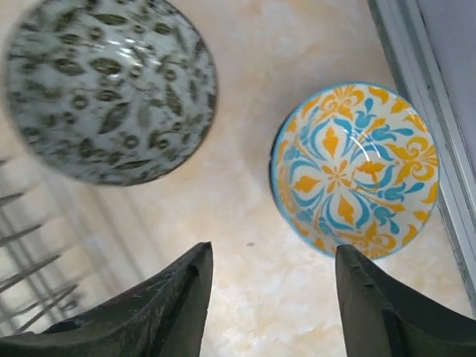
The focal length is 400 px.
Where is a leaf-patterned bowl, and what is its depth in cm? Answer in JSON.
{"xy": [110, 79], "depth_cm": 26.7}
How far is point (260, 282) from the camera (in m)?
0.35
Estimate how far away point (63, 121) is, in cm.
25.0
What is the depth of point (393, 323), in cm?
7.6
